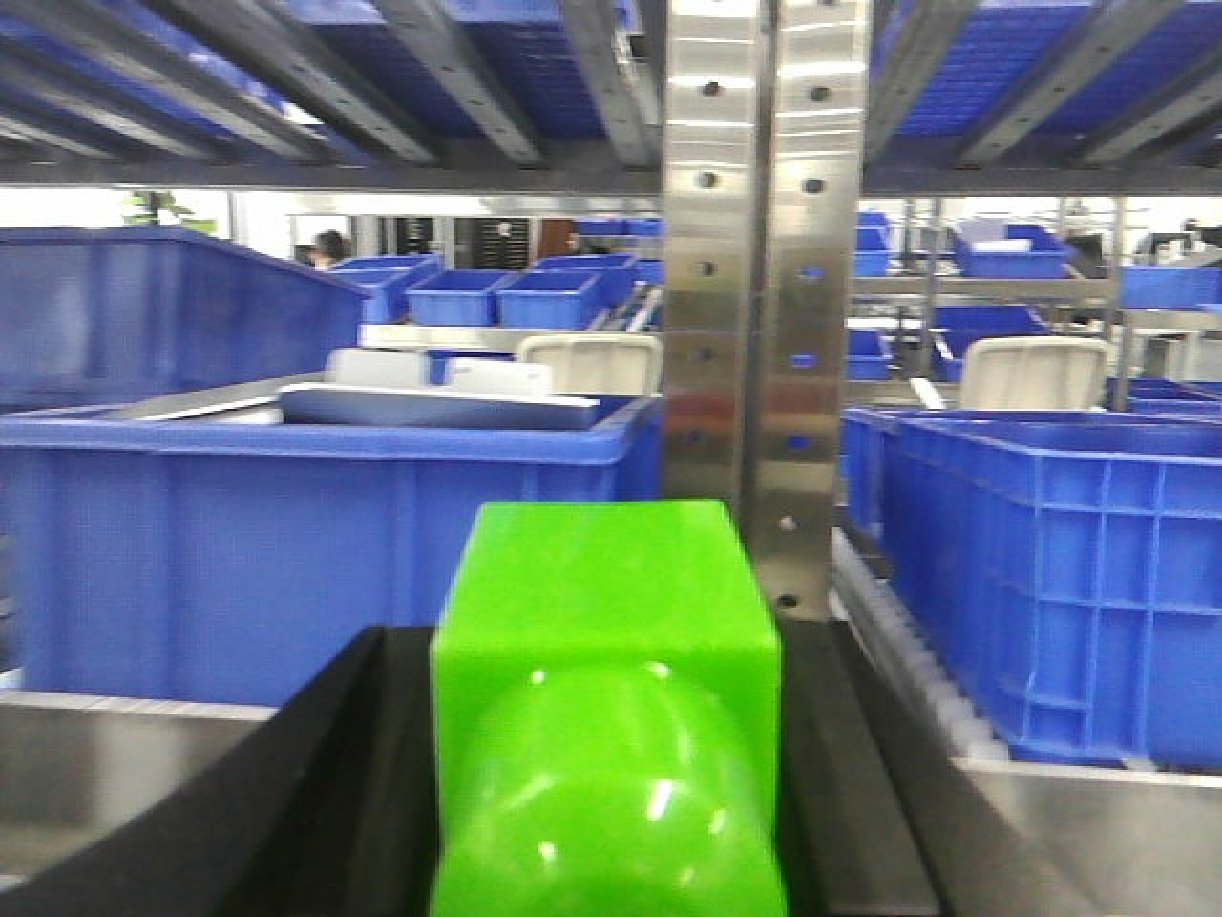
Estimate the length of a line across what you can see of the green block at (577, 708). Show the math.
Actual span ≈ 3.1 cm
Edges: (434, 708), (779, 708)
Span in pixels = 779 - 434 = 345 px
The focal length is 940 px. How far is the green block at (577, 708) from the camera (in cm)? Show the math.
Depth = focal length × actual span / span in pixels = 940 × 3.1 / 345 = 8.4 cm
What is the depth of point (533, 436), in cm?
49.6
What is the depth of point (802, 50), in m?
0.506
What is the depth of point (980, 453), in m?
0.556
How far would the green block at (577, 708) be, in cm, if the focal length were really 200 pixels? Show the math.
Depth = focal length × actual span / span in pixels = 200 × 3.1 / 345 = 1.8 cm
